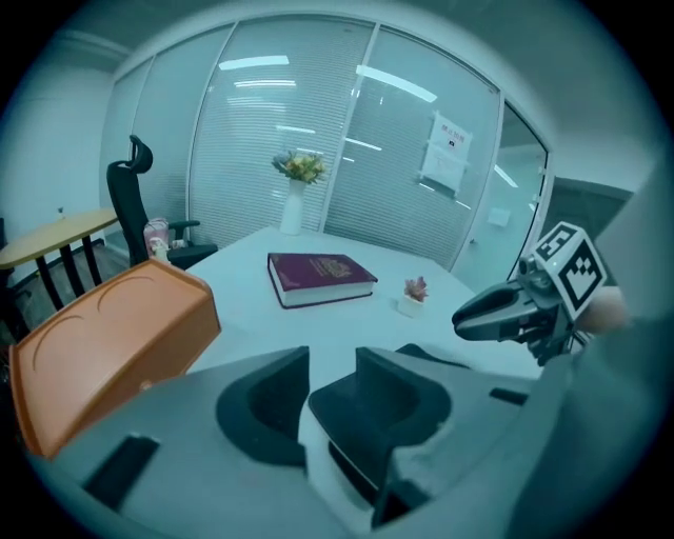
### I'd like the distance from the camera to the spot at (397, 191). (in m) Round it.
0.93 meters

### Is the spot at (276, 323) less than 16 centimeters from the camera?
no

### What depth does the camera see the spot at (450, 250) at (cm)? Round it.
110 centimeters

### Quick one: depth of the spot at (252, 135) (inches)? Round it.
30 inches

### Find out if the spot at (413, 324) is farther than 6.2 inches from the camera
yes

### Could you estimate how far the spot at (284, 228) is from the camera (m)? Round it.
0.67 meters

